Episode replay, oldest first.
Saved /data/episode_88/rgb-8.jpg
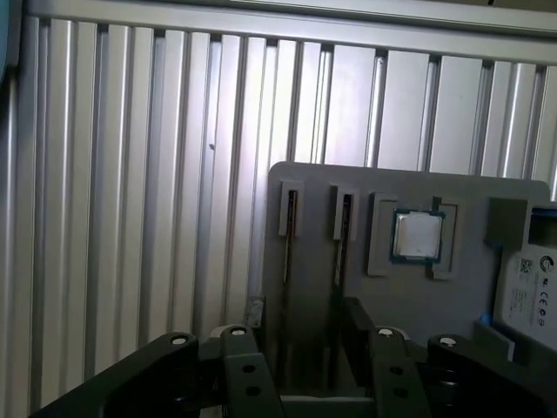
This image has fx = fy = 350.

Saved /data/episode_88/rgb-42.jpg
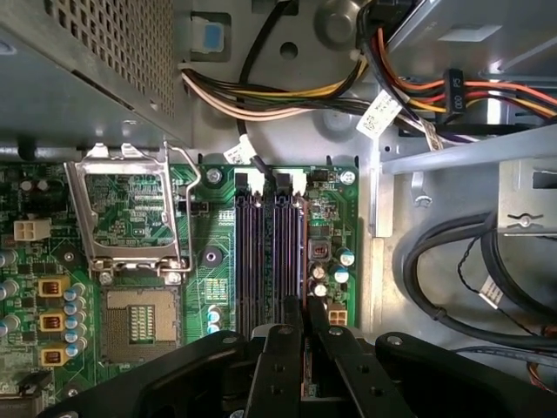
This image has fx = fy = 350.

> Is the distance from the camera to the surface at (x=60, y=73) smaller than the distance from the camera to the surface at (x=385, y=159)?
yep
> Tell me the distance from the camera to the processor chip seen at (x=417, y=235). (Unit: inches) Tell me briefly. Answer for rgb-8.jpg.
Close to 9 inches.
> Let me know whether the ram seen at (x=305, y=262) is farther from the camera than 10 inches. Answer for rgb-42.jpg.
nope
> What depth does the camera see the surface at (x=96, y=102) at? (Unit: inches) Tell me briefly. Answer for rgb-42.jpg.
About 3 inches.
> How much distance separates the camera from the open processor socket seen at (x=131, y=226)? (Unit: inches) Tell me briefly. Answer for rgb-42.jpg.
7 inches or so.
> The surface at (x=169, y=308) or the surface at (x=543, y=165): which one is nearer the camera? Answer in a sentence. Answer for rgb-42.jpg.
The surface at (x=543, y=165) sits closer.
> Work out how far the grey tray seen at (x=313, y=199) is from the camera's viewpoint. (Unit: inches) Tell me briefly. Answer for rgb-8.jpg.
About 10 inches.
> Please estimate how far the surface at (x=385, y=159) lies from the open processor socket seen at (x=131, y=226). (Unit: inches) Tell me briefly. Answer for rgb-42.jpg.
About 6 inches.
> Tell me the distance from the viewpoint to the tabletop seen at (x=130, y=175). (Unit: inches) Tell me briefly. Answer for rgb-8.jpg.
10 inches from the camera.
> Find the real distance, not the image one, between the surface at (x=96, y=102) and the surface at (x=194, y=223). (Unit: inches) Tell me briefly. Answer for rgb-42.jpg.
Estimated: 4 inches.
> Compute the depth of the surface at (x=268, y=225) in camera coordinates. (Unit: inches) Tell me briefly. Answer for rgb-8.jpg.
10 inches or so.
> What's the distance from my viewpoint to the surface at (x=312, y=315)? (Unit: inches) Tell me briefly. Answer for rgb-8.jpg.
Looks like 10 inches.
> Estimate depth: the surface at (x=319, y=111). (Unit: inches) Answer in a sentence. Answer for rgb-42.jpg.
I'd estimate 8 inches.
